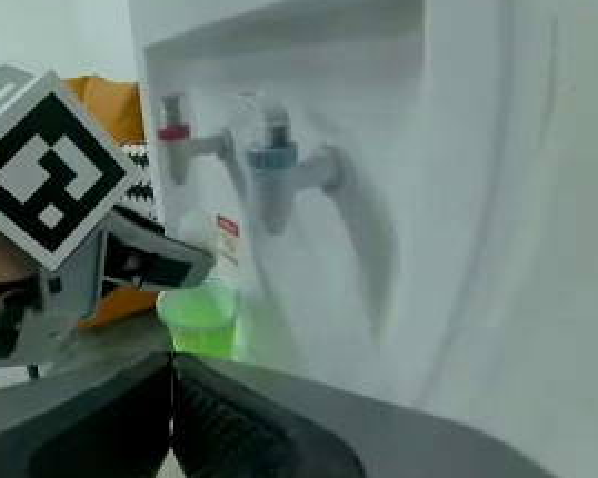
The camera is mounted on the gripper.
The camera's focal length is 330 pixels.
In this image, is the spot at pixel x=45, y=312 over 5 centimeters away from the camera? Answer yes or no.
Yes
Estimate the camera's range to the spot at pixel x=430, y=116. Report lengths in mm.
119 millimeters
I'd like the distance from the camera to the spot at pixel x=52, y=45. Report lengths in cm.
166.6 centimeters
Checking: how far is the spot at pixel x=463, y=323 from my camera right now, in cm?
14.3 centimeters
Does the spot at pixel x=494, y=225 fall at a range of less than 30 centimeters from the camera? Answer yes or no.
Yes
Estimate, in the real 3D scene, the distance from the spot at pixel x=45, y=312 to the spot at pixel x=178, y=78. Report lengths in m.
0.225 meters
